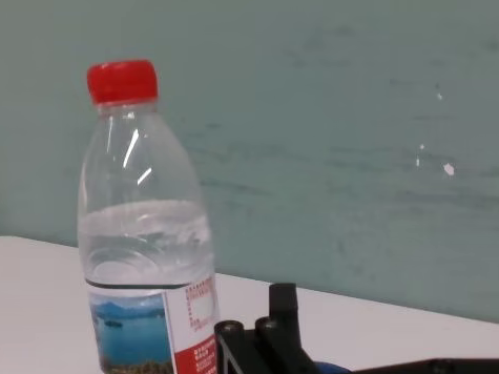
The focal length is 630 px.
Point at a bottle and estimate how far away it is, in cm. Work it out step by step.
Location: (144, 235)
Edges: (82, 266), (211, 250)
Span in the image = sqrt((211 - 82)^2 + (266 - 250)^2) = 130 px
Actual span ≈ 6.1 cm
Depth = focal length * actual span / span in the image = 630 * 6.1 / 130 = 29.6 cm
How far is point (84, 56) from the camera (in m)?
0.761
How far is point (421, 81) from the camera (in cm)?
50.5
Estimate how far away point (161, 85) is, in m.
0.691
